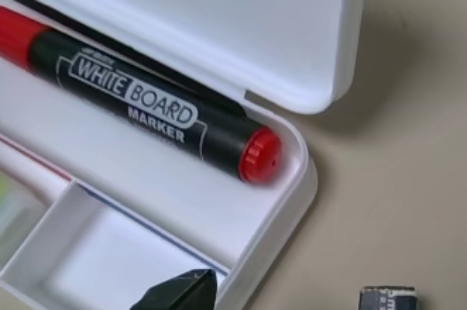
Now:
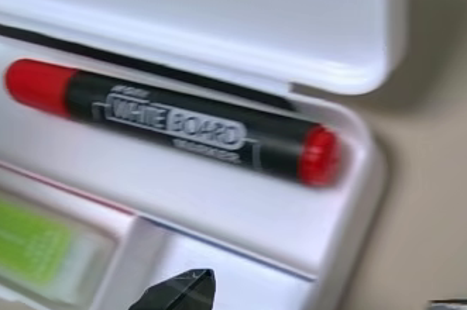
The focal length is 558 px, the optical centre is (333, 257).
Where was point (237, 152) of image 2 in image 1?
[186, 133]
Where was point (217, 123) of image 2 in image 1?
[174, 101]
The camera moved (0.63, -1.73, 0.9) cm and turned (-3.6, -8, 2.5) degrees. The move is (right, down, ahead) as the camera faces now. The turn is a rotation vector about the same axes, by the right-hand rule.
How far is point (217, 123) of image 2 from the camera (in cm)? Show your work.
Match in image 1: (174, 101)
Lens distortion: small
With the camera's turn undone = (174, 101) rotated by (3.6, 8, -2.5) degrees = (246, 73)
Disparity in y = 73 - 123 = -50 px
Pixels from centre = 73 - 257 = -184 px
Depth = (focal length * move down - pixels from centre * move ahead) / disparity = (558 * (-1.73) - (-184) * 0.9) / (-50) = (-965.34 - (-165.6)) / (-50) = -799.74 / (-50) = 16.0 cm
